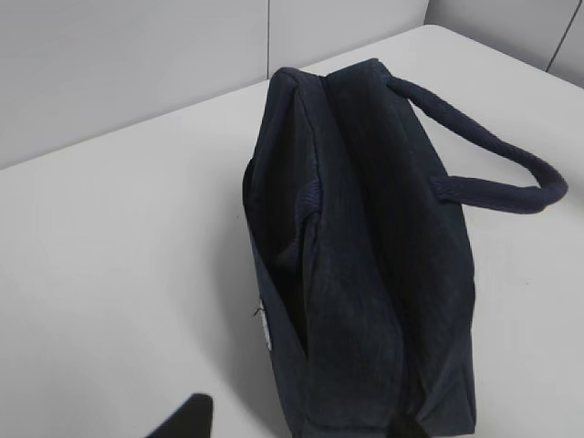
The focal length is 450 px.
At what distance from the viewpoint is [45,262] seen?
424mm

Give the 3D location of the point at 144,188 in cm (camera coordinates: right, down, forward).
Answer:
(-16.2, -1.7, 49.5)

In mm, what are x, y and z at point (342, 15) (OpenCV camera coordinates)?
(77, -287, 688)

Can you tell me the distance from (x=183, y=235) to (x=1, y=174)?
22.4 centimetres

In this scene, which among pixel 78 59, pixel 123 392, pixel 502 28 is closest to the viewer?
pixel 123 392

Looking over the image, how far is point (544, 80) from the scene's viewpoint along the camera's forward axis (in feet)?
2.237

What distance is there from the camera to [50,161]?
0.515 metres

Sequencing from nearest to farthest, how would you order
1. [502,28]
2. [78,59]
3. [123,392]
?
[123,392], [78,59], [502,28]

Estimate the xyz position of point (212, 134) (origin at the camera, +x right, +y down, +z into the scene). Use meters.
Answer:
(-0.100, -0.087, 0.563)

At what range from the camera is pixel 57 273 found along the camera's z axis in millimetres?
416

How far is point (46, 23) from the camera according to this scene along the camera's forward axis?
1.458 feet

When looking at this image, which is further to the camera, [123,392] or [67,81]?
[67,81]

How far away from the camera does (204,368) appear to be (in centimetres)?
35.9

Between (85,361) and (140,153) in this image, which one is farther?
(140,153)

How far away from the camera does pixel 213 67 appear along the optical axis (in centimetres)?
60.0

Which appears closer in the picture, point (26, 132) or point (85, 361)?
point (85, 361)

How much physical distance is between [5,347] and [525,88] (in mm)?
705

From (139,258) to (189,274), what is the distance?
2.08 inches

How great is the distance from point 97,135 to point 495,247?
1.560 ft

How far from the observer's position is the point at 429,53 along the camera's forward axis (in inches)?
28.59

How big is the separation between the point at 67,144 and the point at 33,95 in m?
0.075

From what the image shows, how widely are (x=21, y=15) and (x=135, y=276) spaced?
0.875 feet

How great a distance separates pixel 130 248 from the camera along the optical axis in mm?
438
